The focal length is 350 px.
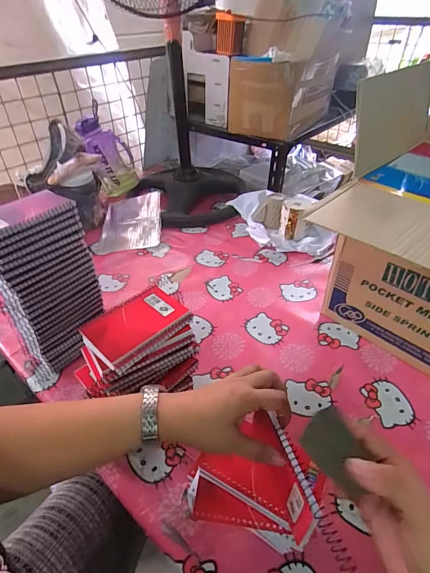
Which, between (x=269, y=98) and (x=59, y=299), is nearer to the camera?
(x=59, y=299)

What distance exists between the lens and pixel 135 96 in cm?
129.2

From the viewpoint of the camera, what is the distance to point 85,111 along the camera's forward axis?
109.4 cm

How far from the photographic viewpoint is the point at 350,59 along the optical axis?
1402 millimetres

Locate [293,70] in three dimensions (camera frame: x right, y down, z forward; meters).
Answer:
(0.222, -0.611, 0.980)

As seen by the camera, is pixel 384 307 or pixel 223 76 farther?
pixel 223 76

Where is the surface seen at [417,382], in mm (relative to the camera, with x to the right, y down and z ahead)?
(348, 165, 596)

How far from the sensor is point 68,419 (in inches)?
13.33

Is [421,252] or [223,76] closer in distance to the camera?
[421,252]

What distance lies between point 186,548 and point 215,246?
67.2 centimetres

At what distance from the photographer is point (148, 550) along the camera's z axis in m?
0.992

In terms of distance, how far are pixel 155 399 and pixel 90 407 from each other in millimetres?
66

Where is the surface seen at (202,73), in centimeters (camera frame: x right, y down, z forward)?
(-4.2, -72.6, 117.8)

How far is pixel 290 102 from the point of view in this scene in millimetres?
1026

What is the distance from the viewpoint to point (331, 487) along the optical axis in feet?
1.540

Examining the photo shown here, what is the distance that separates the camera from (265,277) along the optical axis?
83.2cm

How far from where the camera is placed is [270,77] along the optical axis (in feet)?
3.217

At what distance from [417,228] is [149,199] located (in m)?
0.842

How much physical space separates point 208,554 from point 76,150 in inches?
38.93

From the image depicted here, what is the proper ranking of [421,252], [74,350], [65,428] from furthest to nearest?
[74,350], [421,252], [65,428]

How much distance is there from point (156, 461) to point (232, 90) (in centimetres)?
106.8

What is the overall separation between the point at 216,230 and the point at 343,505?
2.401 ft

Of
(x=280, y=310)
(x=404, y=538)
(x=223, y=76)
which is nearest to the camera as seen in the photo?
(x=404, y=538)
